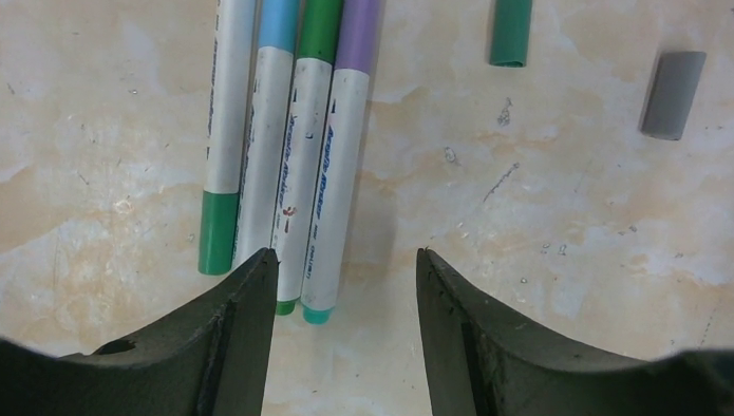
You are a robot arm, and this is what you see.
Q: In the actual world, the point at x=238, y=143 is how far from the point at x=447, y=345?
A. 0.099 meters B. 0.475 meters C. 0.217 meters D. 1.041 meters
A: A. 0.099 meters
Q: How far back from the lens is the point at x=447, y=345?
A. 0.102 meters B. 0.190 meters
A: A. 0.102 meters
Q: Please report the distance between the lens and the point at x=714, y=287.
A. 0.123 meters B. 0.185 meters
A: B. 0.185 meters
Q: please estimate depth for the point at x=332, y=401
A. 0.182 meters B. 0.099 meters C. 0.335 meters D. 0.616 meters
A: A. 0.182 meters
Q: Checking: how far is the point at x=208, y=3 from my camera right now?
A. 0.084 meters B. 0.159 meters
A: B. 0.159 meters
